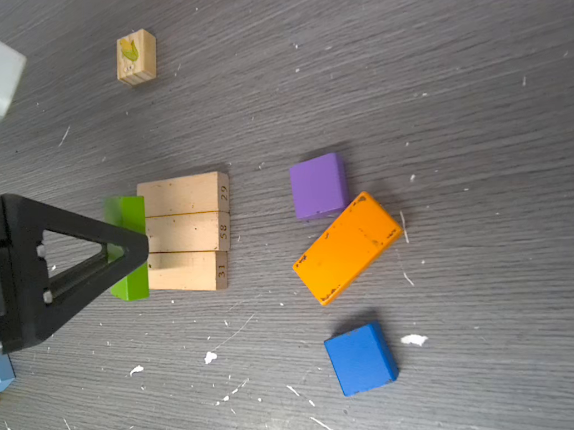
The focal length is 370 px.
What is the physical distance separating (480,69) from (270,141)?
0.394 feet

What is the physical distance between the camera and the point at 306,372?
22.5 cm

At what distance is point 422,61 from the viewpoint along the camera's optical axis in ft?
0.709

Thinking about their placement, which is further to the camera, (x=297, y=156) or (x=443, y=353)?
(x=297, y=156)

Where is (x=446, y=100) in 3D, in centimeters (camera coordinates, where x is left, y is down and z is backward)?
(-8.2, -5.5, -20.9)

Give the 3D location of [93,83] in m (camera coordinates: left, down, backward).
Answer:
(0.173, -0.109, -0.331)

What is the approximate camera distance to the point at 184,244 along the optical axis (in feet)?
0.837

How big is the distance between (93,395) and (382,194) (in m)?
0.286

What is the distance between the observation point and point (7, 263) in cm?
15.3

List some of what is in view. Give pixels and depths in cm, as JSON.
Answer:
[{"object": "blue cube", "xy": [361, 359], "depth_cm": 19.8}, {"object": "orange brick", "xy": [346, 248], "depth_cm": 20.8}, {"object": "purple cube", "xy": [318, 185], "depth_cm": 21.8}]

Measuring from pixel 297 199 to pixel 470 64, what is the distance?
108 millimetres

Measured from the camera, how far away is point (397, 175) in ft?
0.706

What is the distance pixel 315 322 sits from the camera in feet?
0.741

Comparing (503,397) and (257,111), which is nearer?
(503,397)

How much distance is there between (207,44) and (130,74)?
6.5cm

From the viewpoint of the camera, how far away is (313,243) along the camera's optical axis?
0.232m

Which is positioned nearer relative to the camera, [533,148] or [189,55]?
[533,148]

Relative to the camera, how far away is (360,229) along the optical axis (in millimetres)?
206
